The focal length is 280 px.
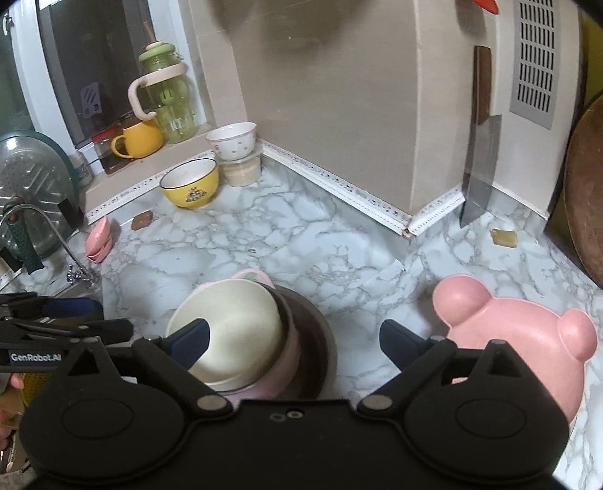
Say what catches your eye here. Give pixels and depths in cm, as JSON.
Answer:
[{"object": "dark brown dish", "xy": [315, 339], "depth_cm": 27.3}, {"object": "pink bowl", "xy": [281, 371], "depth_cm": 21.9}, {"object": "pink bear-eared plastic plate", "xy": [528, 339], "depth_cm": 22.8}, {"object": "grey-veined marble counter", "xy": [264, 241], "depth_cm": 46.2}, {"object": "cream round bowl", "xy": [230, 332], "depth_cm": 28.0}]

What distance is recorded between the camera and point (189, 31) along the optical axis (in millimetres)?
454

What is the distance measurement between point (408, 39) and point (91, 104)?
614 millimetres

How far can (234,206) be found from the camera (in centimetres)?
55.4

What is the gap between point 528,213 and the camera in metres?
0.362

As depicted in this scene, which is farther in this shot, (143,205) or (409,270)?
(143,205)

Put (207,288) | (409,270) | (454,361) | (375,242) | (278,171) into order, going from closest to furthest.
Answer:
1. (454,361)
2. (207,288)
3. (409,270)
4. (375,242)
5. (278,171)

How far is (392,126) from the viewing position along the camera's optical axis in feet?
0.956

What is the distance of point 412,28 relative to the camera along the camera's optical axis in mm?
187

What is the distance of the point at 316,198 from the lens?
505 mm

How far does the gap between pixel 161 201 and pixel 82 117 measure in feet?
1.037

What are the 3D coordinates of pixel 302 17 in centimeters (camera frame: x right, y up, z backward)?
(1.0, 33.6, -28.9)

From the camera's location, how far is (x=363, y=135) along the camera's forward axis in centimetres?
34.0

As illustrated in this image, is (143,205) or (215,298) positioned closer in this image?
(215,298)

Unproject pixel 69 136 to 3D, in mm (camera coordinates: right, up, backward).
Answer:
(-544, 288, -464)

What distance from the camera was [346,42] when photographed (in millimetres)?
265

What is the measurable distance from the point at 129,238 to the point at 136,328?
0.264 metres

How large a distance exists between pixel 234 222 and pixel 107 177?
1.113ft
